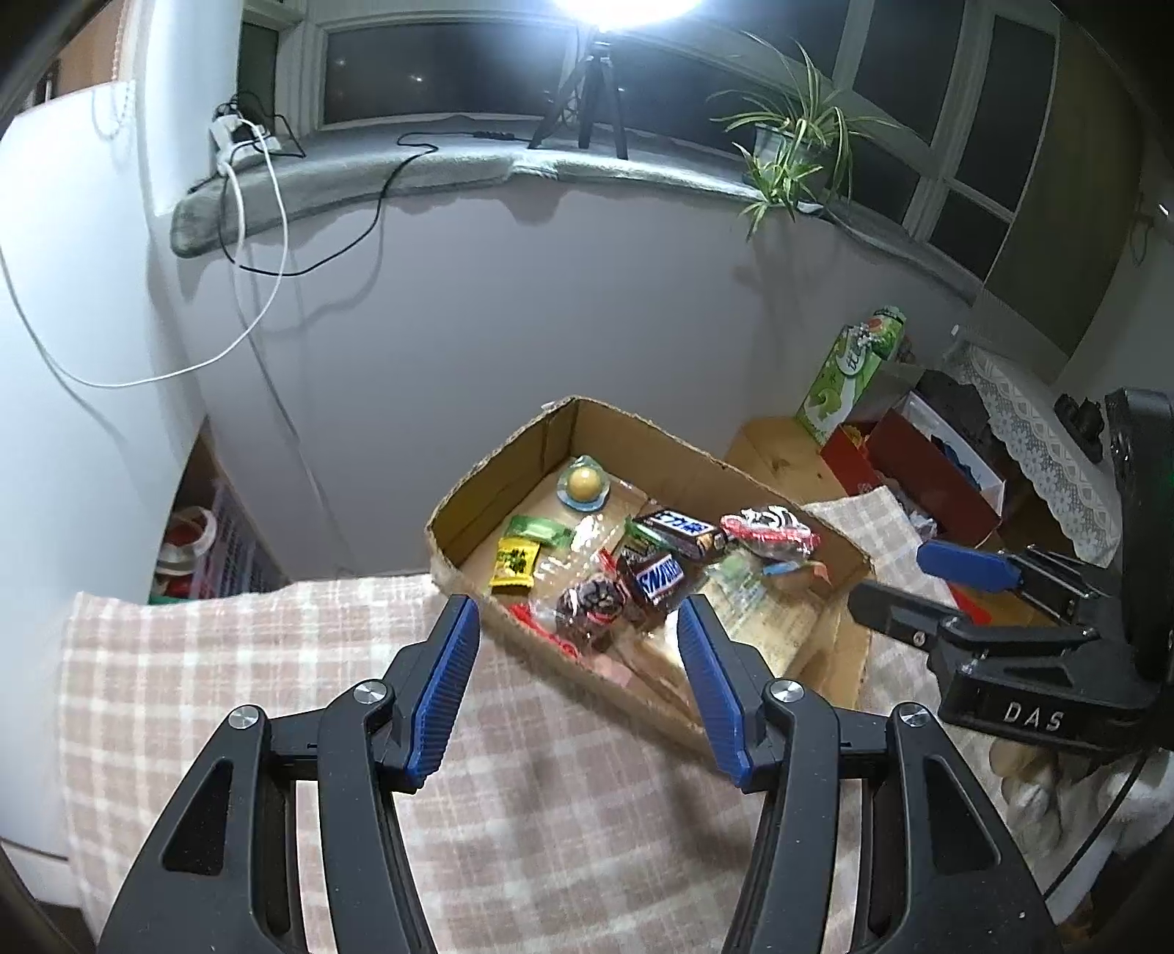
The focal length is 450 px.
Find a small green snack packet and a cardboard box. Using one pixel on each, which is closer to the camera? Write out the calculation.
Small green snack packet: pixel (544, 531), depth ≈ 30.3 cm
Cardboard box: pixel (633, 448), depth ≈ 33.4 cm
Depths: 30.3 < 33.4
Closer to the camera: small green snack packet
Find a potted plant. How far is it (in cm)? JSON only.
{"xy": [800, 160], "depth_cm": 40.9}
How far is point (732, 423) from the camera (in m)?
0.868
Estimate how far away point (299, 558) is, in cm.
80.9
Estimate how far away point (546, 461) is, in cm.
34.3
